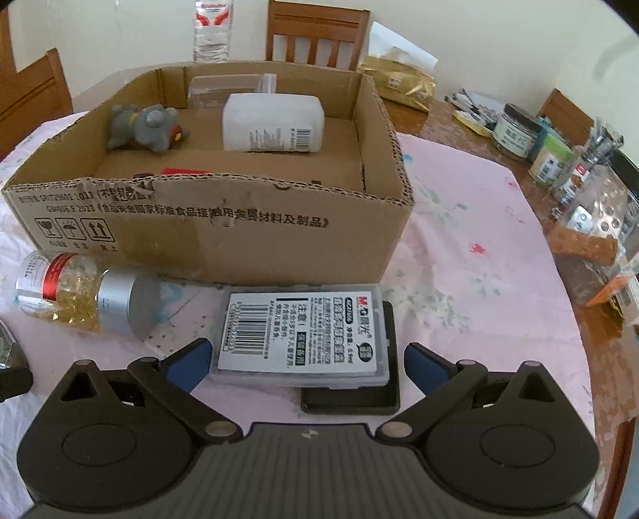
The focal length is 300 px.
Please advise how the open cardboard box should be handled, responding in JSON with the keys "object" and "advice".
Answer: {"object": "open cardboard box", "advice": "Keep it upright and move it gently so that the items inside do not spill out."}
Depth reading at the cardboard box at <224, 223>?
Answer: ~13.2 cm.
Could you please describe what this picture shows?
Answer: The picture shows a black two-fingered gripper facing a cloth-covered table that holds an open cardboard box with items inside, a labelled clear case, a jar lying on its side and various other containers.
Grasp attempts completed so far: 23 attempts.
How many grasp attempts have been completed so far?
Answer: 23 attempts.
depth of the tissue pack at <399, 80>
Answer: ~38.5 cm.
